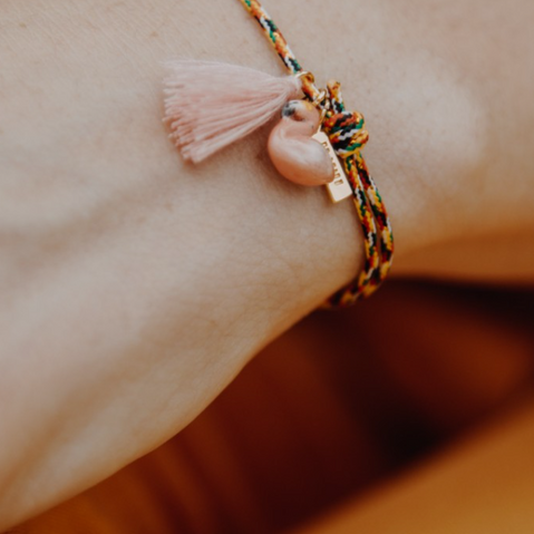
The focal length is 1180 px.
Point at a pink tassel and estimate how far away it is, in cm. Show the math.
Location: (221, 104)
Edges: (164, 116), (300, 85)
Span in pixels = √((300 − 164)² + (116 − 85)²) = 139 px
Real span ≈ 1.9 cm
Depth = focal length × real span ÷ span in pixels = 1180 × 1.9 ÷ 139 = 16.1 cm
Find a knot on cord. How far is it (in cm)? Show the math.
Location: (342, 124)
Edges: (329, 84), (352, 153)
Span in pixels = √((352 − 329)² + (153 − 84)²) = 73 px
Real span ≈ 1.1 cm
Depth = focal length × real span ÷ span in pixels = 1180 × 1.1 ÷ 73 = 17.8 cm
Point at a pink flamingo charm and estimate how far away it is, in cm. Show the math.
Location: (300, 146)
Edges: (288, 102), (311, 184)
Span in pixels = √((311 − 288)² + (184 − 102)²) = 85 px
Real span ≈ 1.2 cm
Depth = focal length × real span ÷ span in pixels = 1180 × 1.2 ÷ 85 = 16.7 cm
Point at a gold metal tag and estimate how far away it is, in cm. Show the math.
Location: (339, 176)
Edges: (321, 129), (342, 198)
Span in pixels = √((342 − 321)² + (198 − 129)²) = 72 px
Real span ≈ 1.1 cm
Depth = focal length × real span ÷ span in pixels = 1180 × 1.1 ÷ 72 = 18.0 cm
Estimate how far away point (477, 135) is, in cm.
18.7
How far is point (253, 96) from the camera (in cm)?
16.6
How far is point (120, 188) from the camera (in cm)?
16.3
